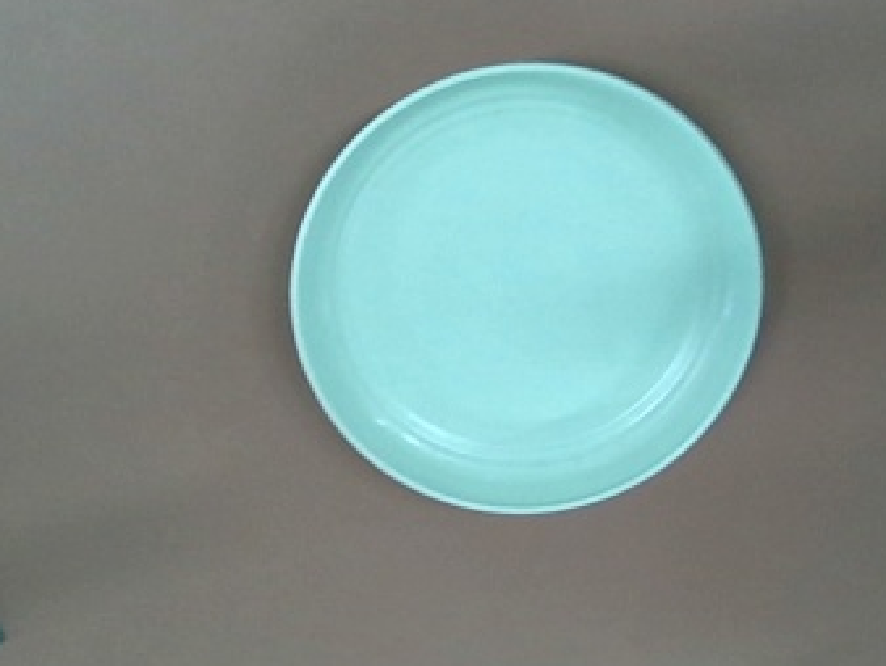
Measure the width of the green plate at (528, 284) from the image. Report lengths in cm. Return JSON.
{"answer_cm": 20}
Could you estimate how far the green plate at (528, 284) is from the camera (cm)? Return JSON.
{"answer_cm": 45}
